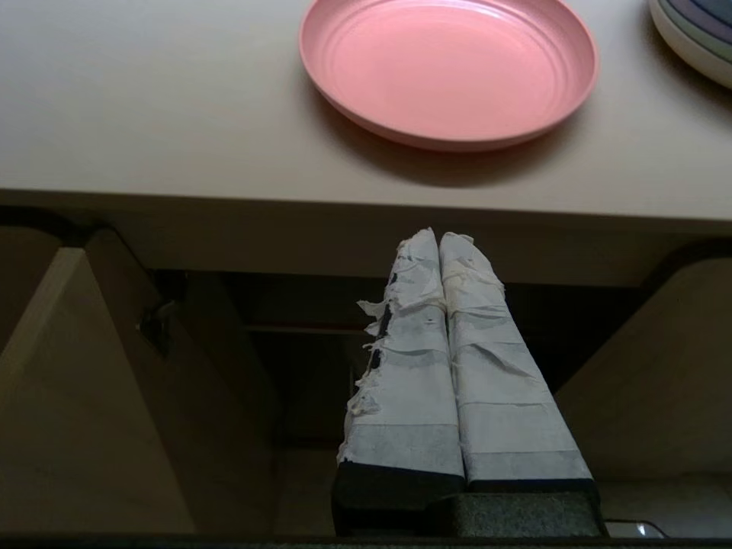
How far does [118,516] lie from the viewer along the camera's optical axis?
38.1 cm

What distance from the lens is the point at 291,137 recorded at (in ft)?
0.996

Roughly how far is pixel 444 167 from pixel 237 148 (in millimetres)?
124

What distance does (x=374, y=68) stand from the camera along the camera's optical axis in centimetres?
33.5

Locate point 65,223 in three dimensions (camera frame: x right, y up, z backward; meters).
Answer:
(-0.185, 0.032, -0.314)

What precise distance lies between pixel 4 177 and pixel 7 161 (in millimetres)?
12

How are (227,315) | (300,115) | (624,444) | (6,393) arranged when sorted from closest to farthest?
(6,393) → (300,115) → (227,315) → (624,444)

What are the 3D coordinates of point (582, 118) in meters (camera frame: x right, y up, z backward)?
(0.142, 0.102, -0.313)

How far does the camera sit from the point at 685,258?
12.35 inches

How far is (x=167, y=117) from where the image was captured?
313 mm

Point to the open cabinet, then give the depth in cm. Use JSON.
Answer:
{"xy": [61, 366], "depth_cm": 29.6}

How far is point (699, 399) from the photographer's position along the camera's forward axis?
0.533m

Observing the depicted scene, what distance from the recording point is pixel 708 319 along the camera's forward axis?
373 mm

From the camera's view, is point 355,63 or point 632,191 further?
point 355,63

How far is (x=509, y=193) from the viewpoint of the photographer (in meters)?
0.279

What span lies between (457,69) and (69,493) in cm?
37.5

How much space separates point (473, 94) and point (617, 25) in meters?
0.154

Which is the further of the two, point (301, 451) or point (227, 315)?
point (301, 451)
